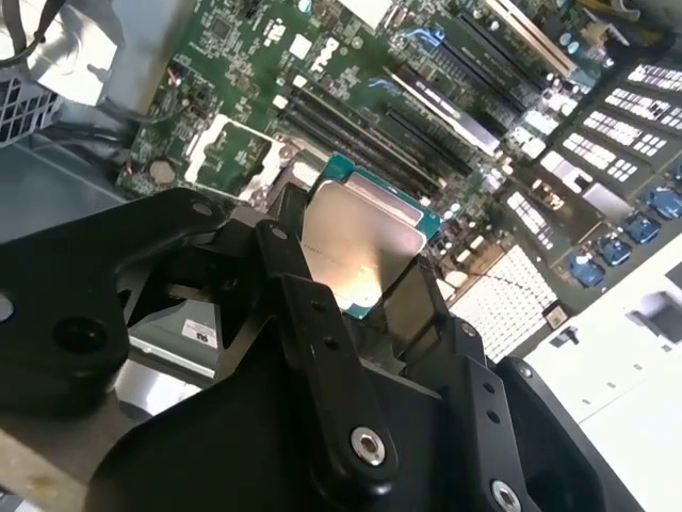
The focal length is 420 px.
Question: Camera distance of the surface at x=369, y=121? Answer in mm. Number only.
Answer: 340

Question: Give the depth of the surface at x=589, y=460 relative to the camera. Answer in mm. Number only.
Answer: 86

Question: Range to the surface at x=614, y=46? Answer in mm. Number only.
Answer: 280

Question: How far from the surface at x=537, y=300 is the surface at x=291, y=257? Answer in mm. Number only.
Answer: 259

